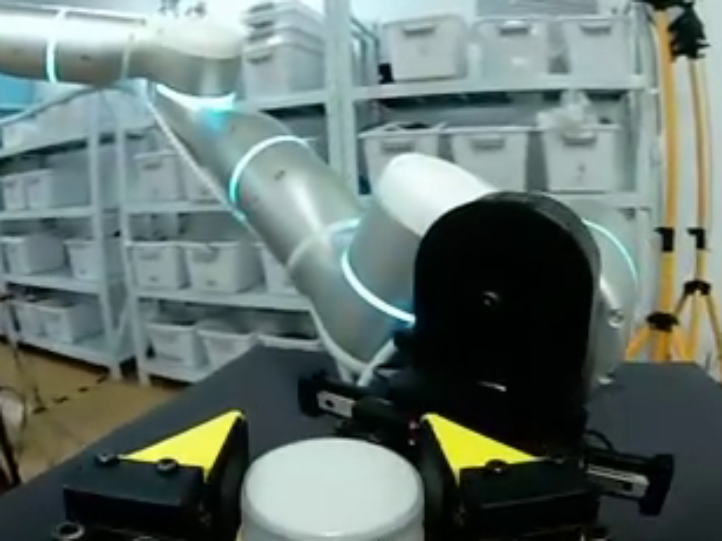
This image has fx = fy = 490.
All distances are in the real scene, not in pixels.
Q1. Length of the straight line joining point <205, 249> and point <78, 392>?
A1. 99.5 centimeters

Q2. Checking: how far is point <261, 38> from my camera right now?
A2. 181.2 centimeters

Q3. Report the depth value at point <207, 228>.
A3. 240.7 centimeters

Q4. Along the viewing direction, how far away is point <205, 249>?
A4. 199.3 centimeters

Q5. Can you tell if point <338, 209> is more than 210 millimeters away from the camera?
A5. yep

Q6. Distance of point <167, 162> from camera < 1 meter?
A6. nope

